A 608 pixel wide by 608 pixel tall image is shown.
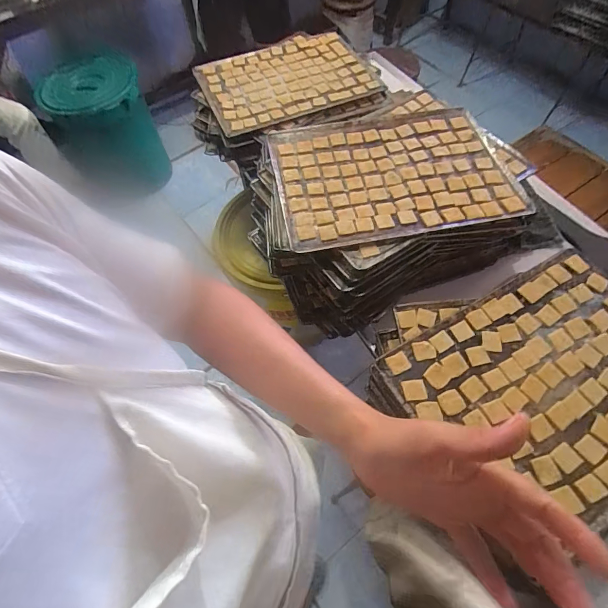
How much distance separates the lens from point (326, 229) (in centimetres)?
66.4

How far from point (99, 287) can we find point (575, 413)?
64.3 cm

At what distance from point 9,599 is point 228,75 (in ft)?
3.845

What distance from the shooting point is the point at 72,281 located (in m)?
0.226

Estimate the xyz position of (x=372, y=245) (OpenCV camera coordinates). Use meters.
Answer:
(0.120, -0.102, 0.651)

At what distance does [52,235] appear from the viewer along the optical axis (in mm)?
229

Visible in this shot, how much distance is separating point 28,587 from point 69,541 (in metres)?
0.023

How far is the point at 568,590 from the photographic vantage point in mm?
239

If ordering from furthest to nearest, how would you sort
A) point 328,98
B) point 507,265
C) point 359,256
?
point 328,98 > point 507,265 > point 359,256

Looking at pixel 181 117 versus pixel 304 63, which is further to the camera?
pixel 181 117

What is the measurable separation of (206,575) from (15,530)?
0.156 meters

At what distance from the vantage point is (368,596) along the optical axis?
1165mm

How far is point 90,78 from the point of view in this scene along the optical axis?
1860mm

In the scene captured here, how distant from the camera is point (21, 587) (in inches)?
6.40

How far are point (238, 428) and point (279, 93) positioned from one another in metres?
0.976

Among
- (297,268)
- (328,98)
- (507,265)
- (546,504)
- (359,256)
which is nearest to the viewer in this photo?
(546,504)

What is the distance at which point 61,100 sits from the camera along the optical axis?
1.865 metres

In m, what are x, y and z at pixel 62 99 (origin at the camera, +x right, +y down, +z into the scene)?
(-1.198, -1.014, 1.863)

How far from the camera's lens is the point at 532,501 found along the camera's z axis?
25.2cm

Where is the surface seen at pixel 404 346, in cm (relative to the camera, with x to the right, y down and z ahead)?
(16.3, 6.9, 60.8)

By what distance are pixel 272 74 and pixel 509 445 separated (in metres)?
1.114

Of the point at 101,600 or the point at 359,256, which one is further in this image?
the point at 359,256
